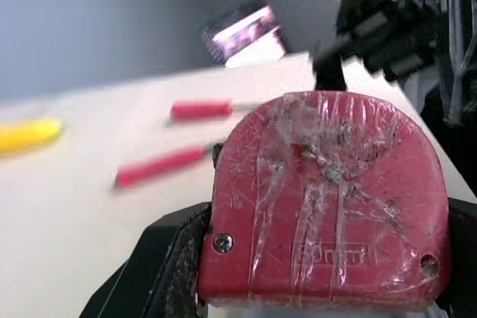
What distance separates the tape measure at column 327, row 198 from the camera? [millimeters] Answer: 84
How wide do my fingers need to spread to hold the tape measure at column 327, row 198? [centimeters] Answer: 5.5
